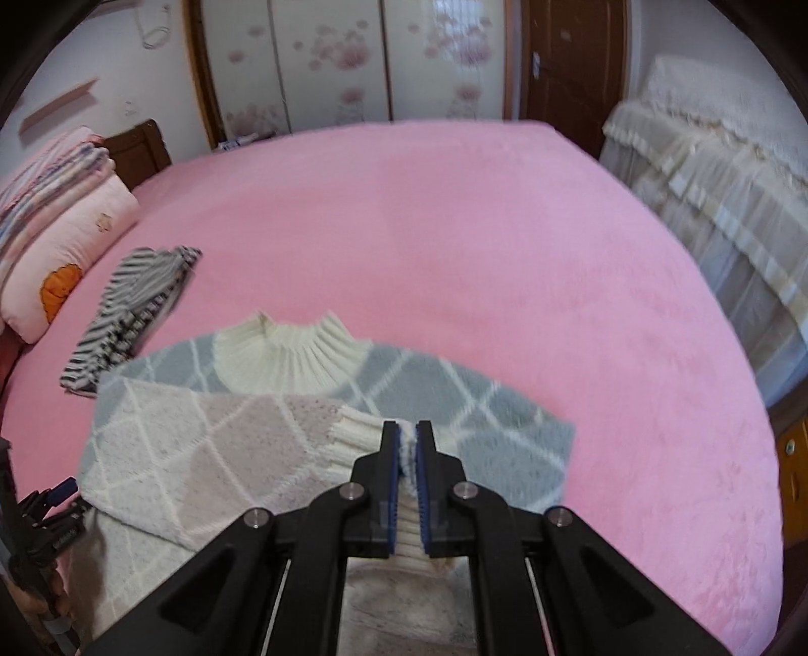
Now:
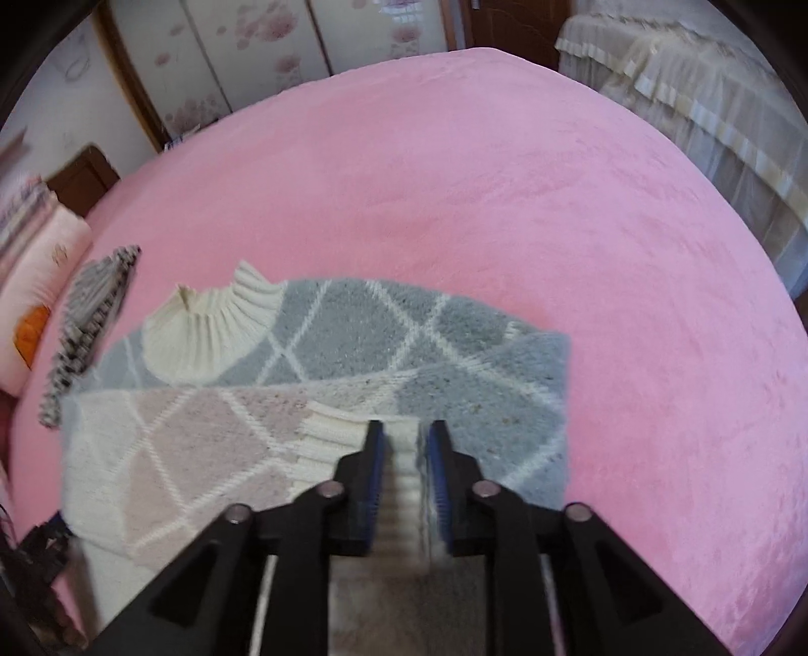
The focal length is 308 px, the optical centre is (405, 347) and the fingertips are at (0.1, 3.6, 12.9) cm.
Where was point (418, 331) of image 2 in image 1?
[474, 404]
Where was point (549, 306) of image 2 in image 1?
[564, 400]
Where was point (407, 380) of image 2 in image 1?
[467, 436]
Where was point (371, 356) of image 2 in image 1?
[438, 415]
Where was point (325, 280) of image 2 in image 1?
[404, 349]
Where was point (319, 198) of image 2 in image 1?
[394, 268]
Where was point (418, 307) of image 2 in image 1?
[477, 387]
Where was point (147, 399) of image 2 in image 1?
[214, 401]
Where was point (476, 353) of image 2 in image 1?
[514, 426]
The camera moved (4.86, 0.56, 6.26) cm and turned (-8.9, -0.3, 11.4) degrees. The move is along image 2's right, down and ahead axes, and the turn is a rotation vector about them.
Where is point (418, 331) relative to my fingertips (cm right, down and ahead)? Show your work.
In image 1: (474, 404)
Lens distortion: small
With the camera's turn undone = (474, 404) rotated by (8.9, 0.3, -11.4) degrees = (480, 341)
Disparity in x = 480 - 418 = 62 px
Pixels from centre = 480 - 405 = 75 px
Depth = (focal length · move right - pixels from centre · move ahead) / disparity = (308 · 4.86 - 75 · 6.26) / 62 = (1496.88 - 469.5) / 62 = 1027.38 / 62 = 16.6 cm
Right of the camera = (x - centre x) · depth / focal length = (418 - 405) · 16.6 / 308 = 0.7 cm
Down from the camera = (y - centre y) · depth / focal length = (331 - 347) · 16.6 / 308 = -0.9 cm
Offset = (right, down, depth) - fingertips = (0.7, -0.9, 16.6) - (0.1, 3.6, 12.9) = (0.6, -4.5, 3.7) cm
Would closing now pinch that exact spot? no
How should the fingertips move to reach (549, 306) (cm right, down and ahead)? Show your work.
In image 1: (564, 400)
Lens distortion: too large to triangulate
Depth by eye ≈ 16.2 cm
Right of the camera ≈ 8.3 cm
Down from the camera ≈ -2.4 cm
Offset = (right, down, depth) - fingertips = (8.3, -2.4, 16.2) - (0.1, 3.6, 12.9) = (8.2, -6.0, 3.3) cm
Would closing now pinch that exact spot? no
